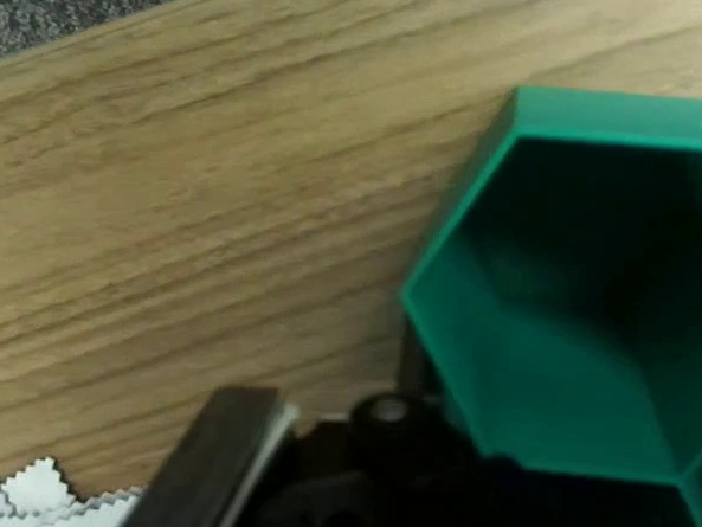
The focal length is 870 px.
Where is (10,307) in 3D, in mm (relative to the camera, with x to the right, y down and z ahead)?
(-96, 12, 265)

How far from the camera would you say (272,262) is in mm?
244

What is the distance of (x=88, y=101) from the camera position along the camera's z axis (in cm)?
24.2

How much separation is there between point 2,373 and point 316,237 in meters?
0.10

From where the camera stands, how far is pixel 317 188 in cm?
23.6

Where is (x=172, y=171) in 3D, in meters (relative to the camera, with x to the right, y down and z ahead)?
(-0.047, -0.025, 0.243)

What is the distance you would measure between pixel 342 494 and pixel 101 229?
15.8 cm

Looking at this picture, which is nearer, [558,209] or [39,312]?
[558,209]

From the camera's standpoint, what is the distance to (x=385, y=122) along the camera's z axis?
227 millimetres

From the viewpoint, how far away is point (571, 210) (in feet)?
0.71

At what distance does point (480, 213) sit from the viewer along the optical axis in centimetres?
22.2

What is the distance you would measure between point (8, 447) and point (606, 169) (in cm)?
19.5

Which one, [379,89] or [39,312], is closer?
[379,89]

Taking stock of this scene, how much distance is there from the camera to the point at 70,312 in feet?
0.86

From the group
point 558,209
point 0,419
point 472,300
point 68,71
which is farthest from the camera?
point 0,419

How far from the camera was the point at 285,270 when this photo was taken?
244mm

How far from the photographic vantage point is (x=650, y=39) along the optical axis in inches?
8.14

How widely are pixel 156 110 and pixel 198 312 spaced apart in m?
0.06

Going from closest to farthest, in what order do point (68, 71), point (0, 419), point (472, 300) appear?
point (472, 300)
point (68, 71)
point (0, 419)

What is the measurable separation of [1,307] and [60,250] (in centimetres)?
2.6

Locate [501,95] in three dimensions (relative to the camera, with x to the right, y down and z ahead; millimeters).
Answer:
(38, -43, 219)

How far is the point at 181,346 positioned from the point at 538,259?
4.13 inches

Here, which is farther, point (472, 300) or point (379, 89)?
point (379, 89)
